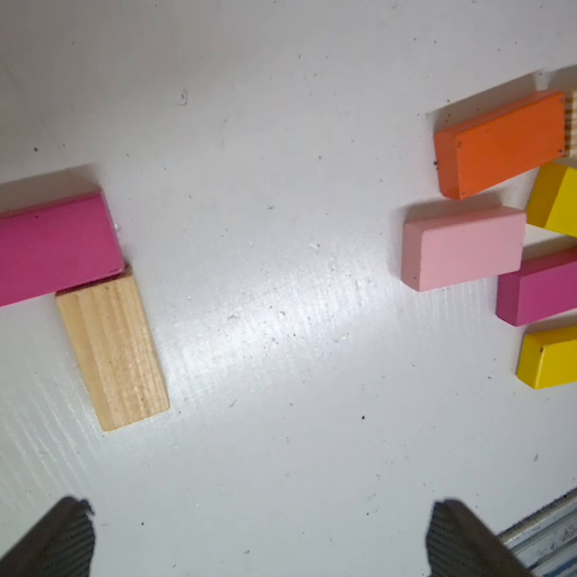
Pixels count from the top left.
Give your best guess for how wide the wood block at (x=497, y=146) is. Answer in millimetres. A rough figure will do. Return JSON. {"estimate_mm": 31}
Estimate how far the wood block at (x=497, y=146) lies from the yellow block at (x=566, y=354) in the physical scene. Answer in millimetres. A rough figure will do. Return JSON. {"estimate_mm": 134}
What's the span of the wood block at (x=497, y=146) along its longest direction (millimetres)? A rough figure will do. Return JSON. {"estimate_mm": 62}
